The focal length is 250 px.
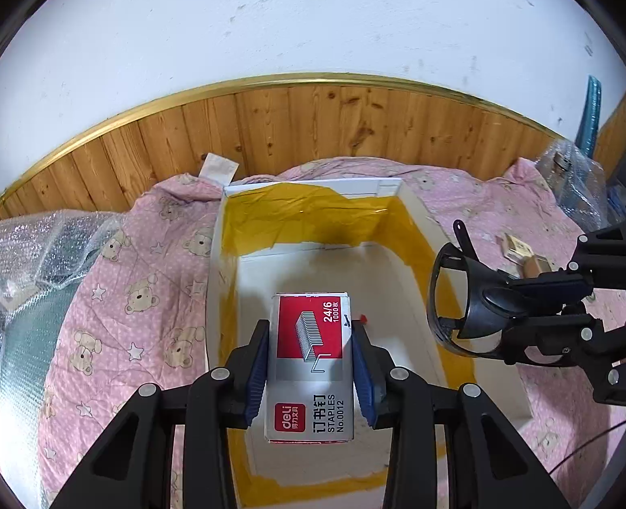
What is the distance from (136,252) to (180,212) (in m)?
0.113

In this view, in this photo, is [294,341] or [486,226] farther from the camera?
[486,226]

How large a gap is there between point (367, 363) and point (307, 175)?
16.30 inches

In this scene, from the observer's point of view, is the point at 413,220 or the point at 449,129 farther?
the point at 449,129

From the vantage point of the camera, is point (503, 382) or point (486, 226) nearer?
point (503, 382)

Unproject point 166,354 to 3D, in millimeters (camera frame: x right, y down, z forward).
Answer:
(-182, 123, 251)

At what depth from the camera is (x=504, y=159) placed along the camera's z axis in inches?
20.51

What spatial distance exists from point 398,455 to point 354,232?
320 mm

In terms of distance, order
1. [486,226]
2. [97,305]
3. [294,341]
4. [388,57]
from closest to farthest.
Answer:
1. [294,341]
2. [97,305]
3. [388,57]
4. [486,226]

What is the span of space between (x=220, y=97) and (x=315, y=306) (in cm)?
39.3

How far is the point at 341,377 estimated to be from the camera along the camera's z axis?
0.096 meters

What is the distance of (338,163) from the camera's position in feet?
1.508

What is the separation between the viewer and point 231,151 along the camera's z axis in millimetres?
412

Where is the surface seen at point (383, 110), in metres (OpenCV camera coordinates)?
(0.136, -0.276, 0.404)

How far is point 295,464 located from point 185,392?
192 millimetres

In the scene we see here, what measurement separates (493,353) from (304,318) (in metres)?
0.103

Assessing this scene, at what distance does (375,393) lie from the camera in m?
0.071

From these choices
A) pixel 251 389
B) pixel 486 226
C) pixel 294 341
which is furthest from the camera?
pixel 486 226

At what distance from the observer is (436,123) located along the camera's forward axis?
43.3 centimetres

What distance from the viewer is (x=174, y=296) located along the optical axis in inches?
12.23

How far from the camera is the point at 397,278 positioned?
0.334m

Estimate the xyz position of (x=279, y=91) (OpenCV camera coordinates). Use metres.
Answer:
(-0.055, -0.275, 0.350)

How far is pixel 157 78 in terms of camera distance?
0.275 m
